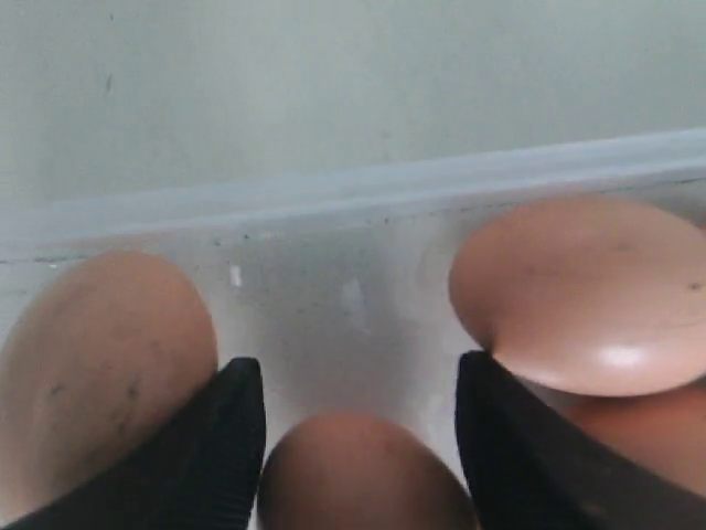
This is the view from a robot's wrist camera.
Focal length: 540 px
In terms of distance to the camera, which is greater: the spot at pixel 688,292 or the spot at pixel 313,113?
the spot at pixel 313,113

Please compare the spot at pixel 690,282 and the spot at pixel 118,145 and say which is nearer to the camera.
the spot at pixel 690,282

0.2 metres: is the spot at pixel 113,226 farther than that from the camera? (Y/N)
N

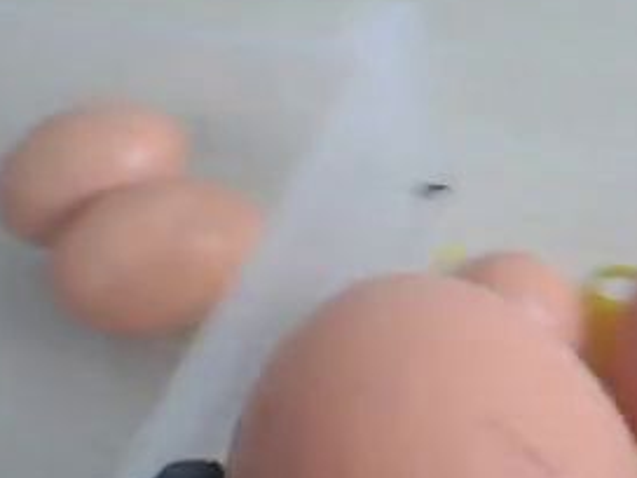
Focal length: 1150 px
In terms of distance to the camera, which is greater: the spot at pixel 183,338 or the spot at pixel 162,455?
the spot at pixel 183,338

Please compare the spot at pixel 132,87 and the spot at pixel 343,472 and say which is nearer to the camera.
the spot at pixel 343,472

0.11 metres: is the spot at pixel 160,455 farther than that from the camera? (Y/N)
Y

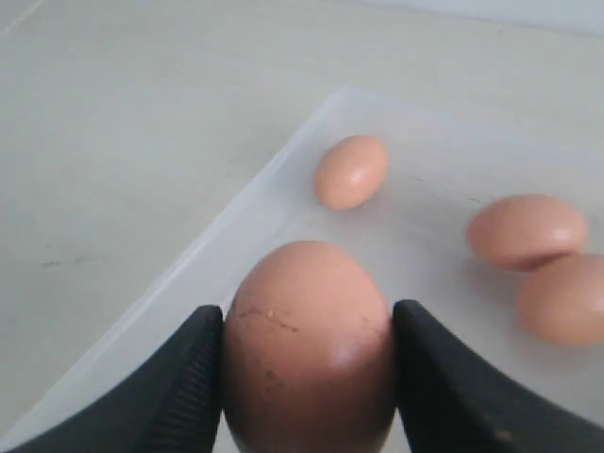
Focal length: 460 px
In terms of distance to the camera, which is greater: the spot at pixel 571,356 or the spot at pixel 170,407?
the spot at pixel 571,356

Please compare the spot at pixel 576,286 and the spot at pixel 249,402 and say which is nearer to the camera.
the spot at pixel 249,402

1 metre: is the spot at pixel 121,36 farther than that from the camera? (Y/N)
N

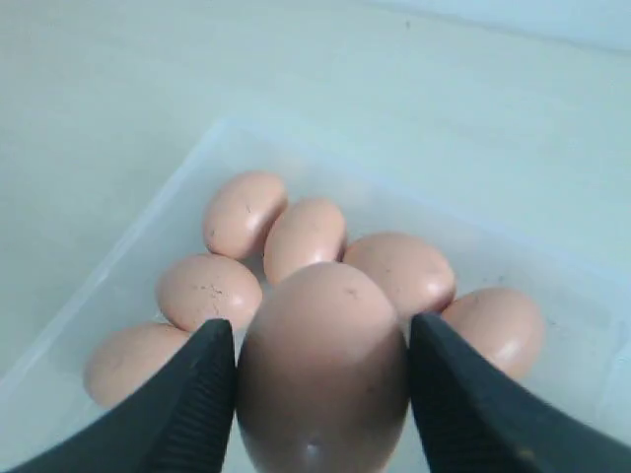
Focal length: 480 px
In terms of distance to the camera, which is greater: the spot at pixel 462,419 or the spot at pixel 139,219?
the spot at pixel 139,219

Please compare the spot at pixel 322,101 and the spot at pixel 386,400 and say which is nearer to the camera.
the spot at pixel 386,400

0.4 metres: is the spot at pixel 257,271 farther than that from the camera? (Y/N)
N

